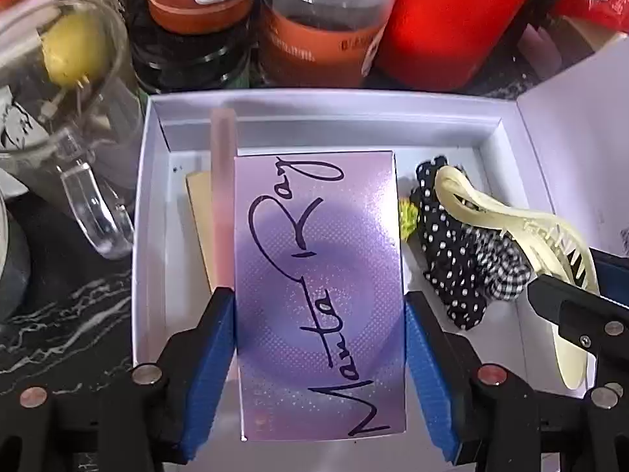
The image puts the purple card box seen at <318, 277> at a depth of 4.4 in.
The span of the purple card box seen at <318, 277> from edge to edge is 1.9 in.
